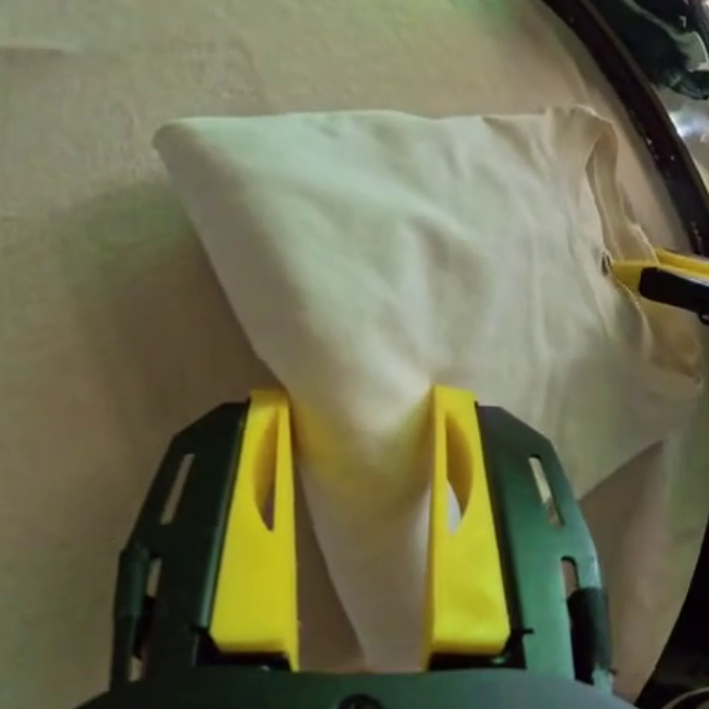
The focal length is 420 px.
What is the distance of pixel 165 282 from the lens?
0.168 m

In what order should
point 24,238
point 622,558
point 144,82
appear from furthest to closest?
point 622,558, point 144,82, point 24,238

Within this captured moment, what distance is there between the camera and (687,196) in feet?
1.248

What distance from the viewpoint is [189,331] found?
0.551ft

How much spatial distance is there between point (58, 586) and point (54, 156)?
0.191 metres

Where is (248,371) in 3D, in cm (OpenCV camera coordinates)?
(-4.5, 0.7, 17.4)

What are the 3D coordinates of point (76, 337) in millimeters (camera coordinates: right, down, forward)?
(-114, -9, 149)

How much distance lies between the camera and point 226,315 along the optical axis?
17.5cm

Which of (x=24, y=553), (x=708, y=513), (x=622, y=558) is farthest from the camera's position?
(x=708, y=513)

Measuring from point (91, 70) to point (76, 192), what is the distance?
85 millimetres

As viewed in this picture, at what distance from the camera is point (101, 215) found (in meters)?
0.164

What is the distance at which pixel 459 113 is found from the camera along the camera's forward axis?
26.7 cm

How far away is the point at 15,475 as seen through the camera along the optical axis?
0.407 feet

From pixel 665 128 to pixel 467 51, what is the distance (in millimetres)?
280

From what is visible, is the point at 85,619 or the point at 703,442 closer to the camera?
the point at 85,619

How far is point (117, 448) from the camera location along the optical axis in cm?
14.6

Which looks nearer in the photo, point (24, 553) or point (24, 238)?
point (24, 553)

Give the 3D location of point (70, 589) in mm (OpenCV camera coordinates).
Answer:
(-110, 87, 121)

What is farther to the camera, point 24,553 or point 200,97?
point 200,97

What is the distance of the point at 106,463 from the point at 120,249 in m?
0.091

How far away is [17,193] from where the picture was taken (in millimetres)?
149

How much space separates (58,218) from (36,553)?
0.142 meters

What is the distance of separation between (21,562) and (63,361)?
3.22 inches
